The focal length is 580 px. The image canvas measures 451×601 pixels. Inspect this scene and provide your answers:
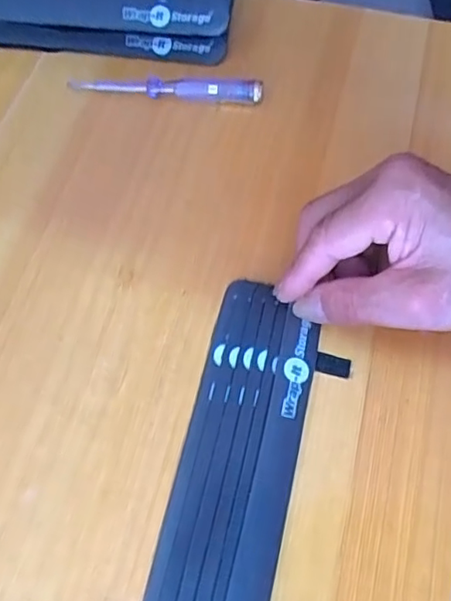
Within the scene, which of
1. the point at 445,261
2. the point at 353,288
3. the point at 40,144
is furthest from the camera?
the point at 40,144

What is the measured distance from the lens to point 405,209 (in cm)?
24.7

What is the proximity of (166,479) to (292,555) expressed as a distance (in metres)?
0.07

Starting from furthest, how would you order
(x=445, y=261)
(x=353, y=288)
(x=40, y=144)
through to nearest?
(x=40, y=144)
(x=353, y=288)
(x=445, y=261)

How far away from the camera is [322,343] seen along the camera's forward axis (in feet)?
0.98

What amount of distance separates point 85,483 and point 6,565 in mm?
46

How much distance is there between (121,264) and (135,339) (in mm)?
47

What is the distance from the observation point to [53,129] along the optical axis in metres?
0.36

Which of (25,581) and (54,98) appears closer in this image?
(25,581)

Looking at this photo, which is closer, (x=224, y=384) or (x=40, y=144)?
(x=224, y=384)

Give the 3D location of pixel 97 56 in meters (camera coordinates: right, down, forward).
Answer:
(-0.084, -0.161, 0.388)

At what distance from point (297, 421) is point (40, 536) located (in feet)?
0.42

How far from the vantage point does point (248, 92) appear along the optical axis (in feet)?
1.19

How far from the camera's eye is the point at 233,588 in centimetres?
25.2

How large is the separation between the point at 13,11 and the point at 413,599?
405 mm

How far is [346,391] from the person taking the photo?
11.36 inches

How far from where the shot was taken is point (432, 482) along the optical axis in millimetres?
267

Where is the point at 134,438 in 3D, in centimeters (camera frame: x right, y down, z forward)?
(-4.3, 6.6, 28.0)

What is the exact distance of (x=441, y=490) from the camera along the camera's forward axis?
266 millimetres

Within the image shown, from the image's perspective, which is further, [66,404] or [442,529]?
[66,404]

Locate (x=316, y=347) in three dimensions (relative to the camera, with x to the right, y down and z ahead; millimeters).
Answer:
(47, 24, 298)

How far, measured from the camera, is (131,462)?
0.28m

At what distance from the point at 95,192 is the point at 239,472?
0.18 metres
